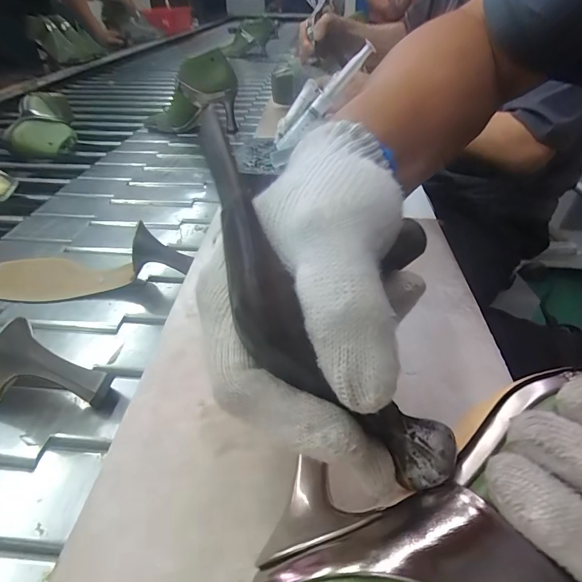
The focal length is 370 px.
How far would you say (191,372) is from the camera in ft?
0.81

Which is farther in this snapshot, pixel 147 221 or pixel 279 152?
pixel 147 221

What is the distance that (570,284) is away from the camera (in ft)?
4.40

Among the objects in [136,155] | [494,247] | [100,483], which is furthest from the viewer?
[494,247]

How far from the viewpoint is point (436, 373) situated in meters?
0.25

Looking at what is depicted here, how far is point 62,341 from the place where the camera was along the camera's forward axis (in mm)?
348

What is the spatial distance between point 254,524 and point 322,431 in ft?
0.29

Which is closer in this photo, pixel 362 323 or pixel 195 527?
pixel 362 323

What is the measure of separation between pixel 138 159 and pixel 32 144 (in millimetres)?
188

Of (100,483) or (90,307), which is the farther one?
(90,307)

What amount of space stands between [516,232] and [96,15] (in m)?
2.11

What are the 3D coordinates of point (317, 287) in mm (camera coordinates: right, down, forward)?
(9, -1, 123)

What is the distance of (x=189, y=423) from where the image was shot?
21.9cm

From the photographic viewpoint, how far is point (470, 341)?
0.908 feet

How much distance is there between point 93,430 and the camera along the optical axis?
27.7cm

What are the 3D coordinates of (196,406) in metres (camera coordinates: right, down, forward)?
(-0.059, 0.072, 0.228)

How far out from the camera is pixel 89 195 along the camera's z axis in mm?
578

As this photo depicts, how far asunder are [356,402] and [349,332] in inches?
0.88

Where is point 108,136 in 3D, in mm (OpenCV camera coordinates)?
(-400, -338, 811)

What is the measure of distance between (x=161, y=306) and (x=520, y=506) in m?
0.34

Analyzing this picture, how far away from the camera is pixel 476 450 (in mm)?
148

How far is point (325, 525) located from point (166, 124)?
0.85m

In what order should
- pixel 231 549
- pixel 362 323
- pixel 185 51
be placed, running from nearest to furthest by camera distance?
1. pixel 362 323
2. pixel 231 549
3. pixel 185 51
